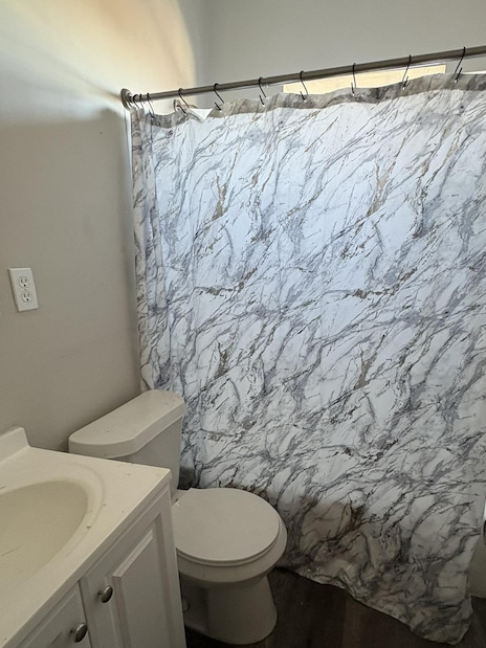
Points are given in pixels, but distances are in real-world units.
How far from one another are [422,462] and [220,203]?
1197 mm

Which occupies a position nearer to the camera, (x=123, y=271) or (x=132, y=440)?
(x=132, y=440)

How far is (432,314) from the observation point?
1254 millimetres

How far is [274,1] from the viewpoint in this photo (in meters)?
1.86

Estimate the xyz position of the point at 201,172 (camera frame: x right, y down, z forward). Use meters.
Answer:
(-0.14, -0.54, 1.50)

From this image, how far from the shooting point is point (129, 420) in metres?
1.35

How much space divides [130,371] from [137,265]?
1.36 ft

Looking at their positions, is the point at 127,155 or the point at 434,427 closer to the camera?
the point at 434,427

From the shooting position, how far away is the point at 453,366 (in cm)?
124

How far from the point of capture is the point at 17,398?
113 centimetres

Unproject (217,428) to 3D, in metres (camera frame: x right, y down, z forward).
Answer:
(-0.11, 0.45, 1.62)

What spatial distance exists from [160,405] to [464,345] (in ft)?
3.55

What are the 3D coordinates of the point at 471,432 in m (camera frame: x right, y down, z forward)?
(0.78, 0.37, 1.24)

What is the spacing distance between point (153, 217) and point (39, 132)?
44cm

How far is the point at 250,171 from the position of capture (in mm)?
1438

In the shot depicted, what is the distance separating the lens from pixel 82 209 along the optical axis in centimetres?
137

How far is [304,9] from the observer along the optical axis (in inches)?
71.7

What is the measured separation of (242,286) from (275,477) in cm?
80

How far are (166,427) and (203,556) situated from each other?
1.49 feet

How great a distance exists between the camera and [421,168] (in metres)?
1.24
